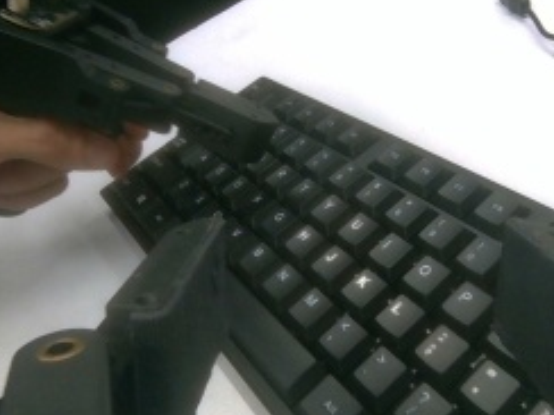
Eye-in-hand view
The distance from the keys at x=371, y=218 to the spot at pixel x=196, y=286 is 141 millimeters.
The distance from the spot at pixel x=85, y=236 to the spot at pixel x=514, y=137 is 243 millimeters.
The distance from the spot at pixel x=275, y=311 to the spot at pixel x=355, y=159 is 87 millimeters.
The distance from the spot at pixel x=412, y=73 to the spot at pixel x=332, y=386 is 219 millimeters.
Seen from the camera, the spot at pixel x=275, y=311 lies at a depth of 195 millimeters.
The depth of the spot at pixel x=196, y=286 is 82 millimeters.
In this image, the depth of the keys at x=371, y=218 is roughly 212 millimeters.
